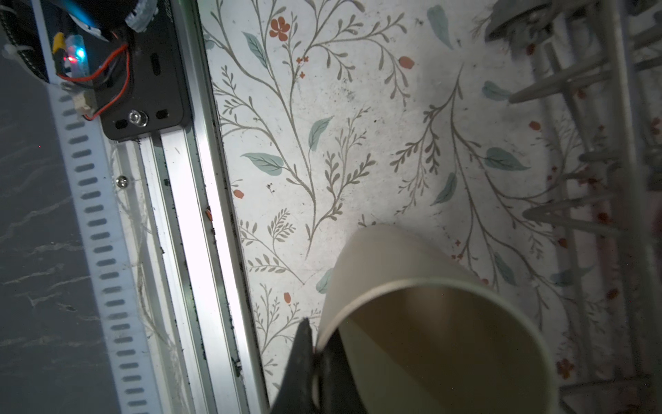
Can you see whether the spot at pixel (104, 373) or the spot at pixel (403, 193) is farther from the camera?
the spot at pixel (104, 373)
Can you see whether the spot at pixel (407, 66) or the spot at pixel (251, 323) is farther from the camera?
the spot at pixel (251, 323)
The spot at pixel (339, 119) — depth? Report lengths in cm.
17.5 cm
does the spot at pixel (439, 245) exceed 8.5 cm in distance from the camera
(yes/no)
yes
